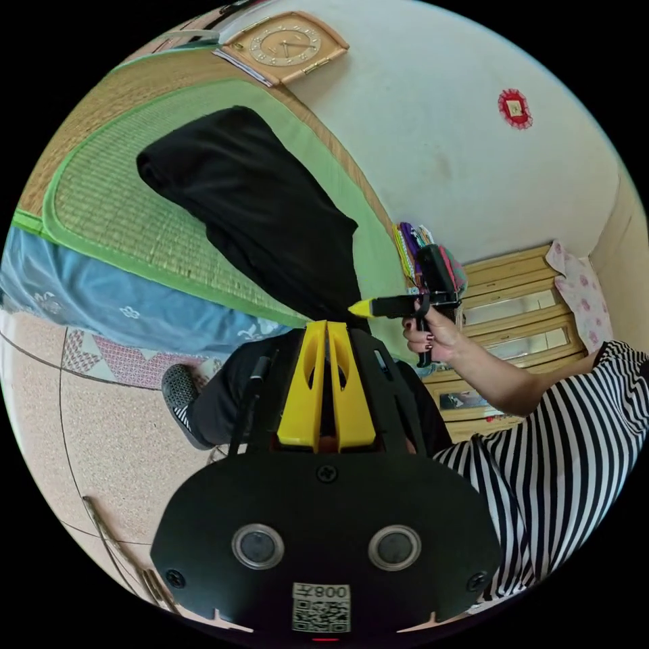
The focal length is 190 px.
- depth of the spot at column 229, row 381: 31.8 cm
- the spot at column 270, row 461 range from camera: 5.0 cm
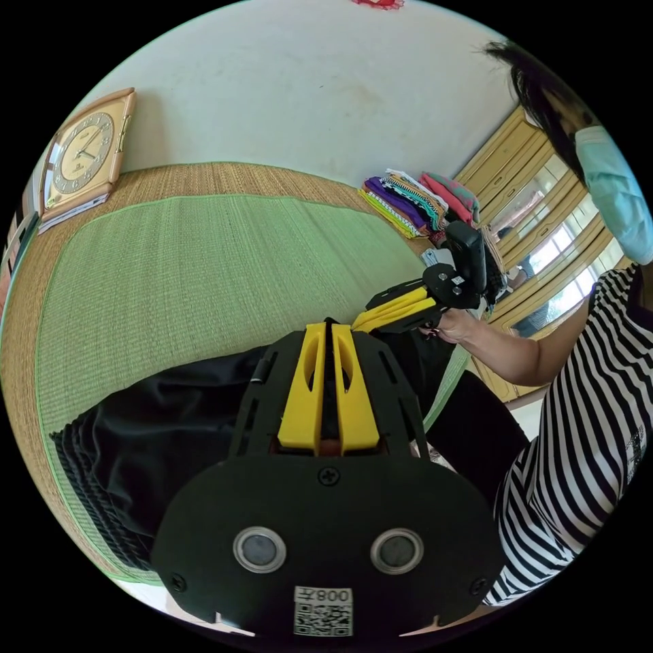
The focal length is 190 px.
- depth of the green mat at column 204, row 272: 32.8 cm
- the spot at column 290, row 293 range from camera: 40.2 cm
